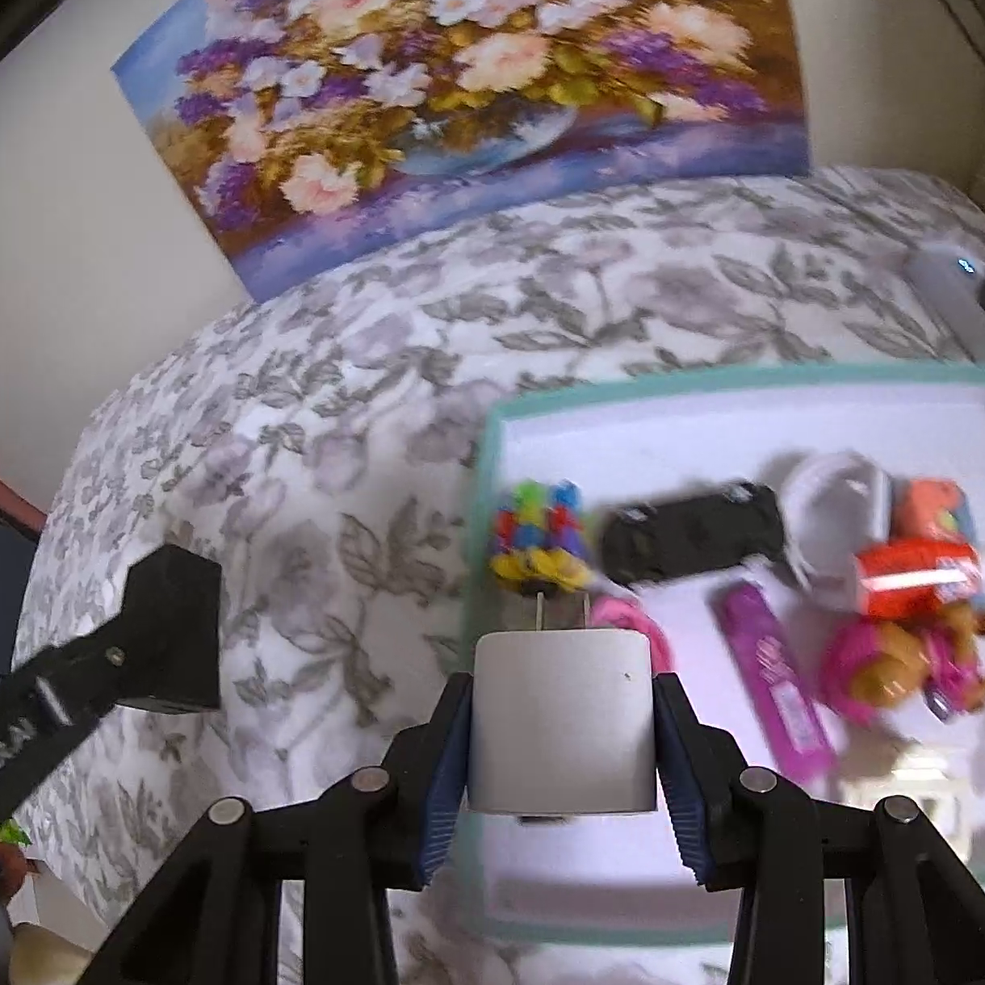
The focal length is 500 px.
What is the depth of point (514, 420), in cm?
23.8
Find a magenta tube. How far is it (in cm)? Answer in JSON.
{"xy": [779, 689], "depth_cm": 16.5}
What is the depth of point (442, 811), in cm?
7.7
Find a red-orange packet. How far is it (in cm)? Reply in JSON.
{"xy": [916, 576], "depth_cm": 13.7}
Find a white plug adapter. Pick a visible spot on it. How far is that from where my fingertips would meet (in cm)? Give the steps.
Where the fingertips would meet: at (561, 692), depth ≈ 12.9 cm
White plug adapter: at (563, 722), depth ≈ 10.1 cm
Ahead = object depth − fingertip depth = 10.1 − 12.9 = -2.8 cm
Right of the fingertips ≈ 0.0 cm
Down from the fingertips ≈ -0.1 cm
Distance = √(ahead² + right² + down²) = √((-2.8)² + 0.0² + (-0.1)²) = 2.8 cm
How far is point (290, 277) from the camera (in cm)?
41.3
